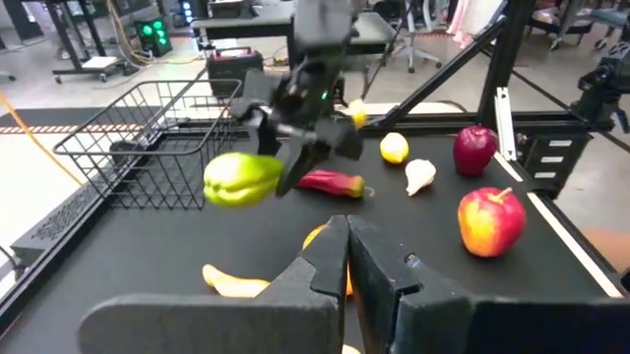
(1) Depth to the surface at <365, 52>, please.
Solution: 1.211 meters
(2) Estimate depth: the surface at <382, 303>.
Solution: 0.069 meters
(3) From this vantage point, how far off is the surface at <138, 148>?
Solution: 0.646 meters
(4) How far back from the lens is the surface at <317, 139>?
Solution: 0.356 meters
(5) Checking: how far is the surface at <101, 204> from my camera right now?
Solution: 0.522 meters
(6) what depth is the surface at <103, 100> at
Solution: 3.242 meters
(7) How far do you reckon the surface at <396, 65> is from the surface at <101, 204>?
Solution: 3.902 meters
